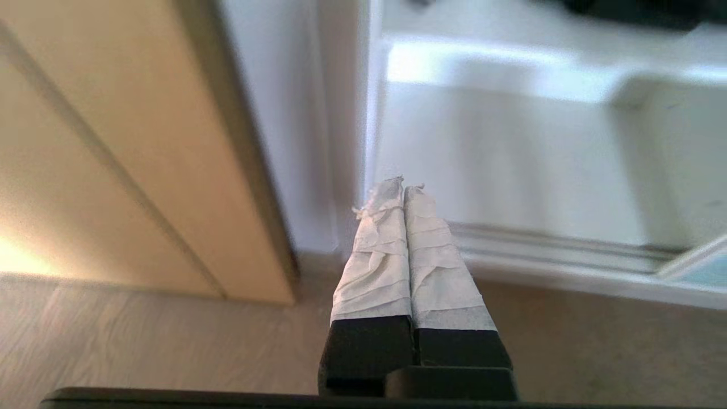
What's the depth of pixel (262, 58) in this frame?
From the viewpoint of this photo, pixel (262, 58) is 0.421 m away.
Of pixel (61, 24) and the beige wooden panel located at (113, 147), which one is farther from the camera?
Between the beige wooden panel located at (113, 147) and pixel (61, 24), the object deeper in the scene is the beige wooden panel located at (113, 147).
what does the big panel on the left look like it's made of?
It looks like light-coloured wood or a wood-effect board.
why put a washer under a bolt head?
It spreads the clamping load over a larger area and protects the surface.
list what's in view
A gripper with wrapped fingers, a tan panel, a white cabinet-like recess, a pale wall and a brownish floor.
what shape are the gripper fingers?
They're long and taper toward the tips.
